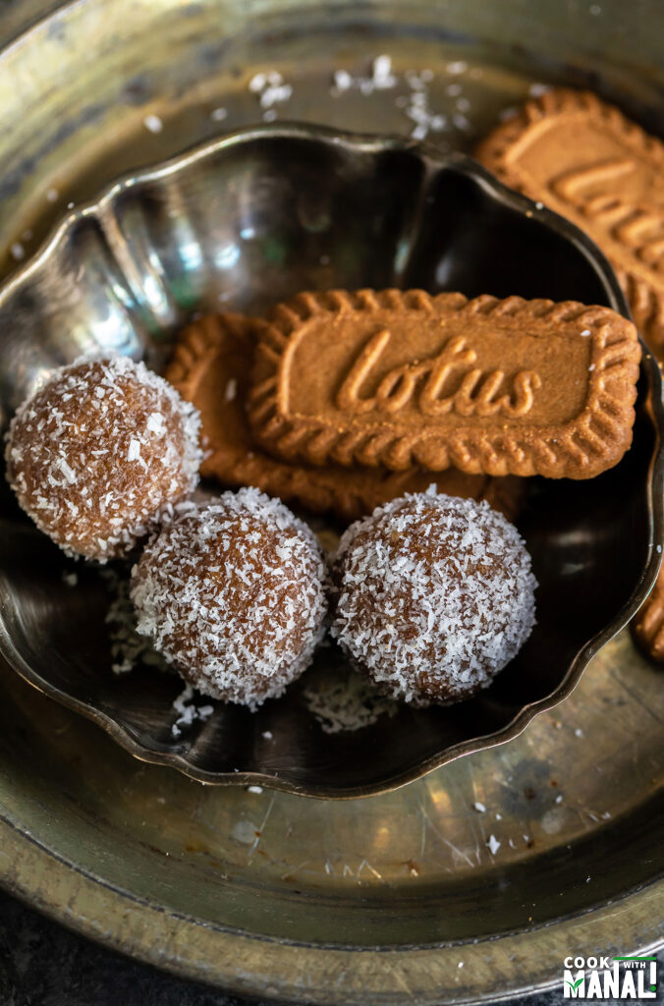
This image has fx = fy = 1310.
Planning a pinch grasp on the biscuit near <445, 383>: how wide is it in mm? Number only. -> 29
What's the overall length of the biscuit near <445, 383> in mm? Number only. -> 65
